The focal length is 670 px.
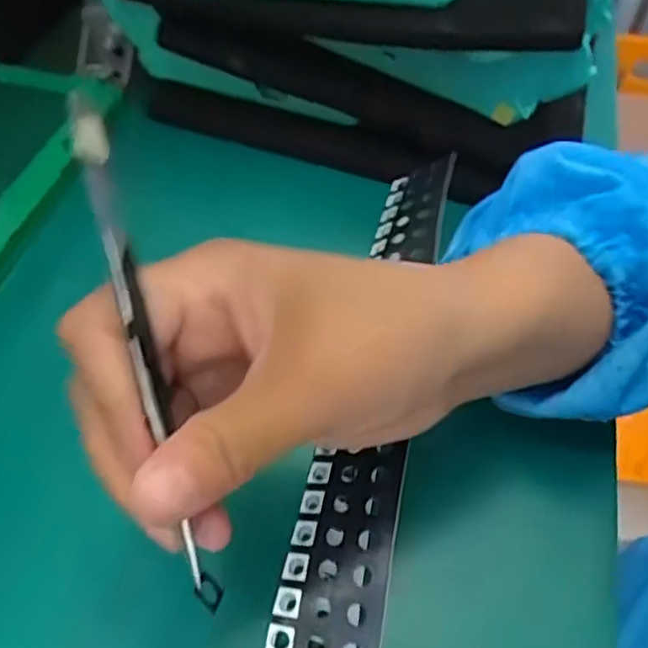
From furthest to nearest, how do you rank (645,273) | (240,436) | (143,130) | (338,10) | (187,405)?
(143,130) > (338,10) > (645,273) > (187,405) > (240,436)

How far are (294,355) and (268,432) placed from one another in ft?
0.07

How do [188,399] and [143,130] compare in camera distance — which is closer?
[188,399]

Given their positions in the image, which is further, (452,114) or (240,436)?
(452,114)

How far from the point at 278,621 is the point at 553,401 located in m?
0.13

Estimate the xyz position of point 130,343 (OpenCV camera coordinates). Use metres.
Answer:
(-0.049, 0.005, 0.168)

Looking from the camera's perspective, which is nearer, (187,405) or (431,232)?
(187,405)

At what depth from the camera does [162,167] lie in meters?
0.43

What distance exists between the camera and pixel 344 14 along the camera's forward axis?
363mm

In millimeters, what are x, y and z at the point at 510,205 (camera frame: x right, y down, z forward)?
(79, -50, 284)

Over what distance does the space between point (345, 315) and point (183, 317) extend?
0.144ft

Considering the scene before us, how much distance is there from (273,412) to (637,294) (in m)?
0.15

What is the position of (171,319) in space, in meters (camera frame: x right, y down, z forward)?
(-0.041, -0.001, 0.178)

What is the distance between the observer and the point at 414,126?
1.259ft

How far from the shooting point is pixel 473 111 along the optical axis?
389 mm

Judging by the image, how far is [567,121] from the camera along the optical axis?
1.239 ft

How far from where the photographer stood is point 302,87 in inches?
15.10

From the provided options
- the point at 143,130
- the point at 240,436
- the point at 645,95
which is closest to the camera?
the point at 240,436

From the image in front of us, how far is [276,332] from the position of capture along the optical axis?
17.9 centimetres

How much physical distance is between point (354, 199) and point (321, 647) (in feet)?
0.86

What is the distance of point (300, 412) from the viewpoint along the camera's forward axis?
166 millimetres

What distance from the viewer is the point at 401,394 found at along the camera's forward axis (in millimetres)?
182

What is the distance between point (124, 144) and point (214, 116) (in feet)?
0.20
